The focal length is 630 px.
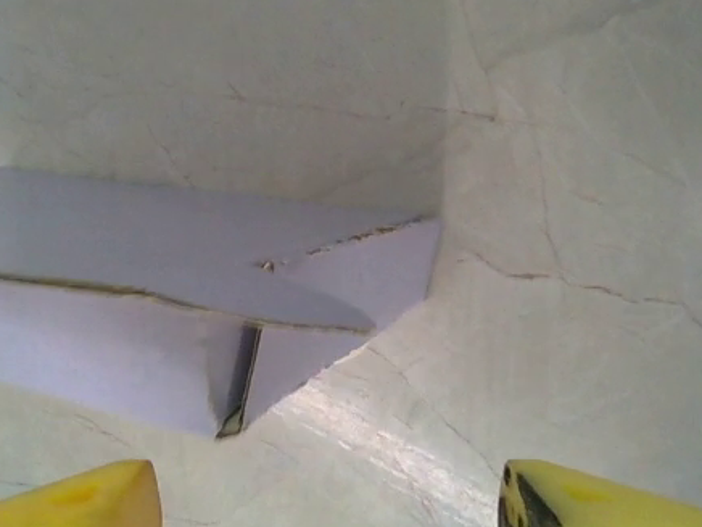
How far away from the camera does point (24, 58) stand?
0.911 feet

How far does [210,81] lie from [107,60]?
0.053 metres

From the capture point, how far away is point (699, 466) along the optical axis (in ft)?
0.663

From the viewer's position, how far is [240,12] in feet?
0.787

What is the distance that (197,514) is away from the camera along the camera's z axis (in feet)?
0.880

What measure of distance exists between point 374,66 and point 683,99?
9.9 centimetres

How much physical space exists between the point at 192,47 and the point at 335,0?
0.062 m

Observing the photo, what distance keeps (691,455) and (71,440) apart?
25.3cm

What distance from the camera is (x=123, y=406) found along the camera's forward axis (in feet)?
0.358

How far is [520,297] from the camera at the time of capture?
21.5cm

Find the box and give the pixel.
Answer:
(134, 245)

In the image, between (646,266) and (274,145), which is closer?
(646,266)

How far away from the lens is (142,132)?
0.852 ft

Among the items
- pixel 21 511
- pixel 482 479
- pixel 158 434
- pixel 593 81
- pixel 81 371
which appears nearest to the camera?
pixel 21 511

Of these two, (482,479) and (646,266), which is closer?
(646,266)

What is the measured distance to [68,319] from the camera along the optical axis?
0.348 feet

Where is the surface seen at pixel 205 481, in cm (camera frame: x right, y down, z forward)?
(-6.2, 9.2, 26.5)

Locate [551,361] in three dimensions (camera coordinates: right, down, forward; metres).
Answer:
(0.066, 0.033, 0.214)
